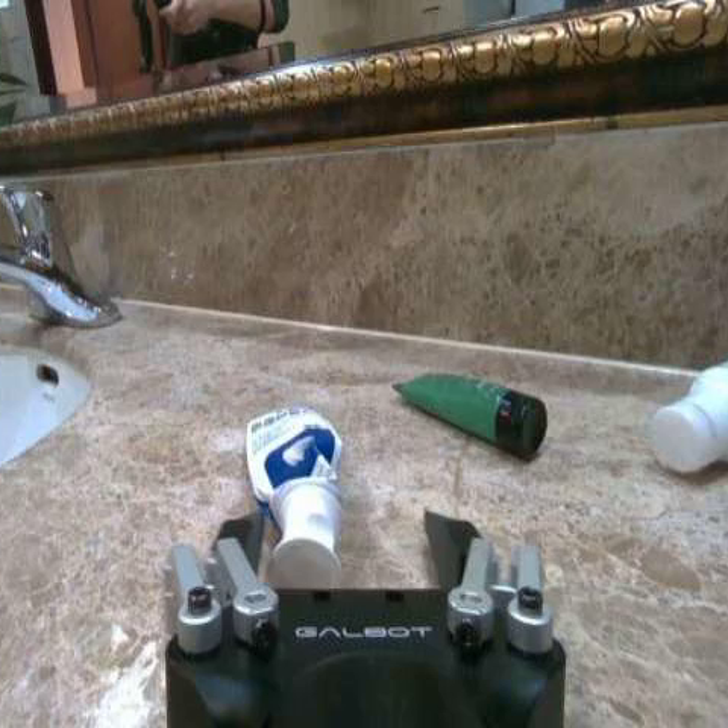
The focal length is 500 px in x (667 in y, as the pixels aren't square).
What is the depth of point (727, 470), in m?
0.247
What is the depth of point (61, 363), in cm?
52.8
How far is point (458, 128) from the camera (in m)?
0.386
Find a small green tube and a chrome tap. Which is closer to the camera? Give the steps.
Small green tube: pixel (470, 411), depth ~ 29.3 cm
Chrome tap: pixel (37, 266), depth ~ 54.6 cm
Compare the depths: 29.3 < 54.6
Closer to the camera: small green tube
